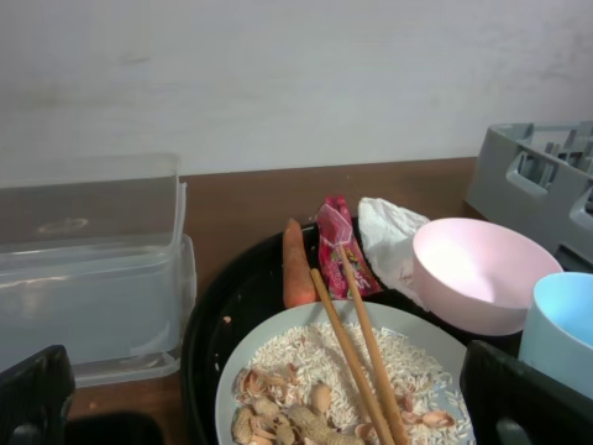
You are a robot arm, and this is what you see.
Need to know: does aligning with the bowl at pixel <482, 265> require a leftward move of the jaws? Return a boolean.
false

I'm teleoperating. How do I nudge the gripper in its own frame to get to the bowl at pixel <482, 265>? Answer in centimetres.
20.4 centimetres right; 13.3 centimetres down; 25.8 centimetres forward

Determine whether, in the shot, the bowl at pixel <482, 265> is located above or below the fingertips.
above

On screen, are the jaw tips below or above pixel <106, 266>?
below

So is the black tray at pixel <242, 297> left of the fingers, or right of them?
left

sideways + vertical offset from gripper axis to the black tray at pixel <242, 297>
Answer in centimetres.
2.6 centimetres left; 15.3 centimetres down

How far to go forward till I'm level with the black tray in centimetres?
23.4 centimetres

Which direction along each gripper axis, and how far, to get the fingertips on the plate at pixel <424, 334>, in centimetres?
12.1 centimetres right; 14.4 centimetres down; 17.3 centimetres forward

